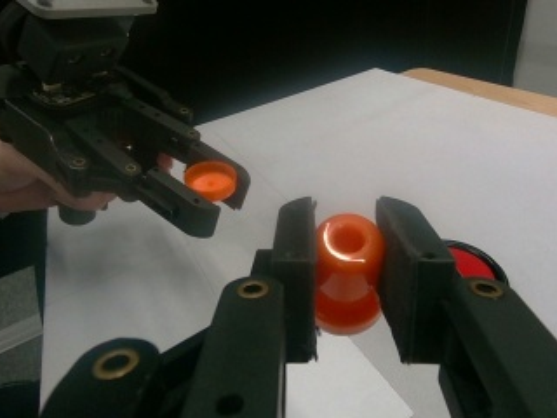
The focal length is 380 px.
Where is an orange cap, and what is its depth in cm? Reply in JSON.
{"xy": [209, 176], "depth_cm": 19.4}
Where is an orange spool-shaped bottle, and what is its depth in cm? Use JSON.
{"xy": [350, 242], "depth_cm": 9.5}
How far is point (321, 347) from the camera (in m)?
0.212
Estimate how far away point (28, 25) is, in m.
0.165
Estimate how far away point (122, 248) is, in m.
0.312
